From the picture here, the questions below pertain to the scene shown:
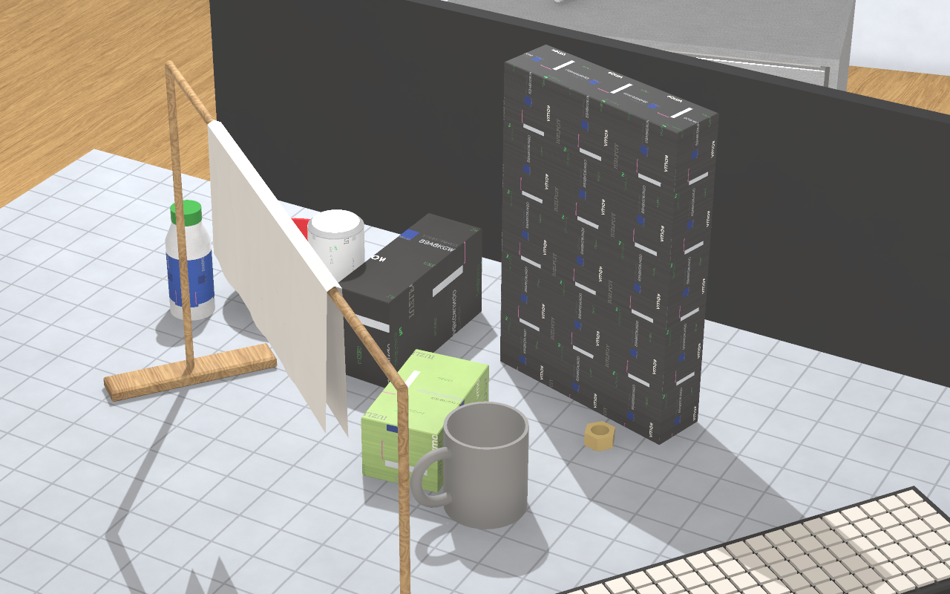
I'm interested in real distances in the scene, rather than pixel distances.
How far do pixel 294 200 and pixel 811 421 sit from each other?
90.4cm

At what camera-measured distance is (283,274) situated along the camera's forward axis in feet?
5.405

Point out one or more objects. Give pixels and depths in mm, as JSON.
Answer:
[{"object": "nut", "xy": [600, 436], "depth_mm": 1950}, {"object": "mug", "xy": [480, 466], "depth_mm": 1820}]

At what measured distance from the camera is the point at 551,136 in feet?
6.278

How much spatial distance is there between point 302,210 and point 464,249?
308mm

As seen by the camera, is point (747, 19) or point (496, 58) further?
point (747, 19)

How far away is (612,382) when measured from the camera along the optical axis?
77.78 inches

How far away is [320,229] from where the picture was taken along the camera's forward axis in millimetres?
2028

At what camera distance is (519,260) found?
200.6cm

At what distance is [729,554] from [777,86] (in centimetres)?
65.6

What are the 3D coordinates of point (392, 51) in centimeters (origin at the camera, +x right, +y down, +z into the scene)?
(-9.4, -28.2, 251.1)

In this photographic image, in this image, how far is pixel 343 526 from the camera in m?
1.855

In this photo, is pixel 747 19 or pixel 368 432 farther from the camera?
pixel 747 19

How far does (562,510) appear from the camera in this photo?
6.158 ft

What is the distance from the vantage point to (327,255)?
79.93 inches

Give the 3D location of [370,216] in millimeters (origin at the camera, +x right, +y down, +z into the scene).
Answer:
(-126, -97, 2641)

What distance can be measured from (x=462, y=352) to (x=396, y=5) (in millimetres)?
548

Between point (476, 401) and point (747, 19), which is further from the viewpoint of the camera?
point (747, 19)
